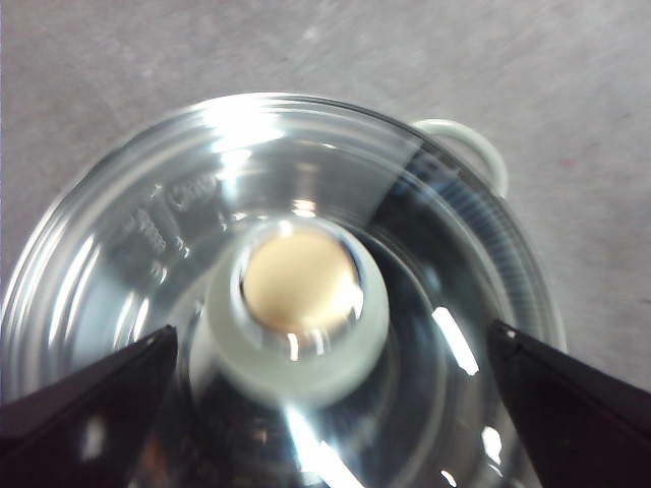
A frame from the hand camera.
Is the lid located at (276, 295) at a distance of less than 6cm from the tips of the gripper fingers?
Yes.
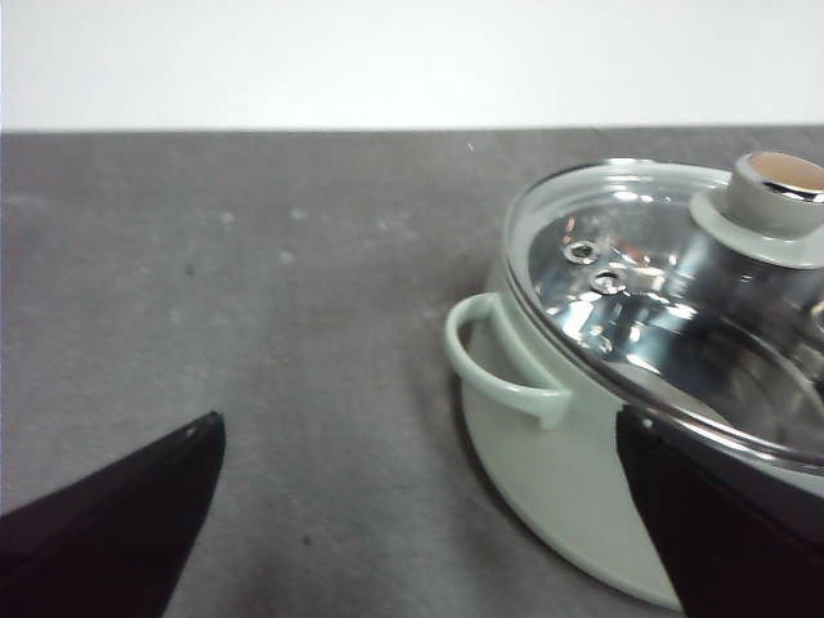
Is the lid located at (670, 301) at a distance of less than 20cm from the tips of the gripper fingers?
No.
